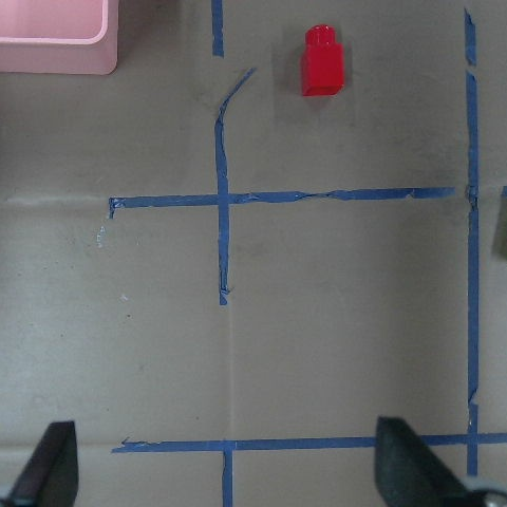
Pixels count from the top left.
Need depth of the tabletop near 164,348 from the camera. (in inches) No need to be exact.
19in

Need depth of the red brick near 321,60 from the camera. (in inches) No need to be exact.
17in

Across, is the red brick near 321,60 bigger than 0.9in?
yes

